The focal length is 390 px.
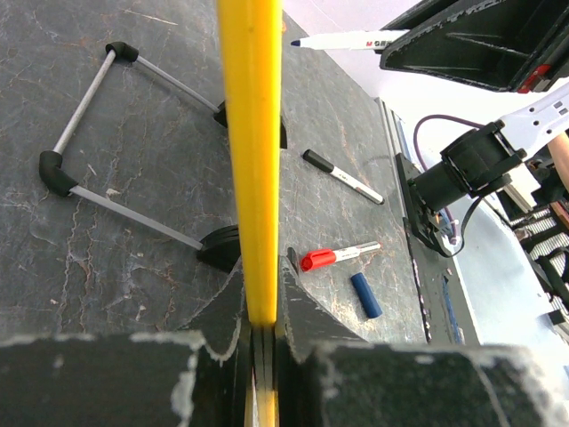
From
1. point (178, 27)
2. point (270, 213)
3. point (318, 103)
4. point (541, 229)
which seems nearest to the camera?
point (270, 213)

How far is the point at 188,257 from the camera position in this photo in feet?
0.78

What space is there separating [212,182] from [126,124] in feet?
0.24

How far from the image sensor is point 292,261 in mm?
309

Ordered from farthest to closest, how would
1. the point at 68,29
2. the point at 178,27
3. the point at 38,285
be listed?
the point at 178,27
the point at 68,29
the point at 38,285

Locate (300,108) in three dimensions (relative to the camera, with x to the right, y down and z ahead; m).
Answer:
(0.019, -0.134, 0.491)

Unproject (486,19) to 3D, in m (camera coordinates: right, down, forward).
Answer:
(0.109, -0.105, 0.212)

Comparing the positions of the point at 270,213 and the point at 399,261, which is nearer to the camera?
the point at 270,213

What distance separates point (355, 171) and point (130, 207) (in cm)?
34.2

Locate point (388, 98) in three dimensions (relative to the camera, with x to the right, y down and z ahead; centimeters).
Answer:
(22.3, -24.8, 83.6)

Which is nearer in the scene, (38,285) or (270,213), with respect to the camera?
(270,213)

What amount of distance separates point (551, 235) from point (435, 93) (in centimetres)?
339.2

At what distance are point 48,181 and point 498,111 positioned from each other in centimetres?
89.7

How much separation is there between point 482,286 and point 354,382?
66.7 centimetres

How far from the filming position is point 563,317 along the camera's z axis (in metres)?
0.80

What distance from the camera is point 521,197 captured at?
1.49m

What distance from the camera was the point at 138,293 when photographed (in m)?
0.20

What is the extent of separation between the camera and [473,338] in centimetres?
48.0

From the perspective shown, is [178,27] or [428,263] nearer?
[178,27]

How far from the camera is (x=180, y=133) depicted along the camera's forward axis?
0.971 ft

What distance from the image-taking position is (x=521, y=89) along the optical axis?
23.7 centimetres

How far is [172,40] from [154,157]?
16.0 centimetres

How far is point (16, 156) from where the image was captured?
7.57 inches
